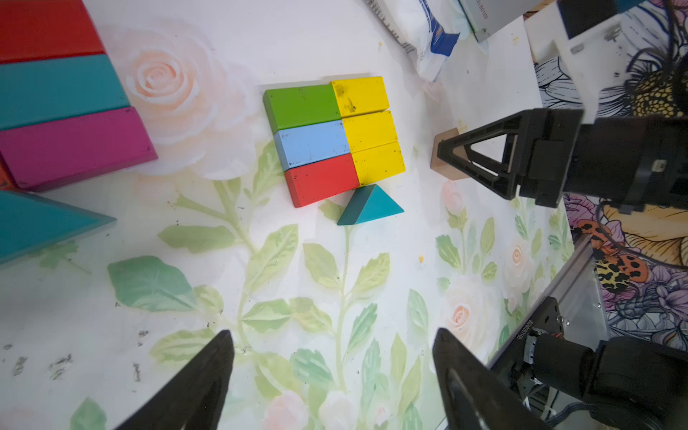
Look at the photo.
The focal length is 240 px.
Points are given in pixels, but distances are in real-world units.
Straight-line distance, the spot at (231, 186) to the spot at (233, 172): 0.4 inches.
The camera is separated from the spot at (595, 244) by 19.7 inches.
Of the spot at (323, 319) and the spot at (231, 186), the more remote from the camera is the spot at (323, 319).
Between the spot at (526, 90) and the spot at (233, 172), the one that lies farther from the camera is the spot at (526, 90).
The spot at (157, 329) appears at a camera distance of 6.2 inches.
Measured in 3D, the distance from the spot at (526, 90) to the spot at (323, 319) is 19.0 inches.
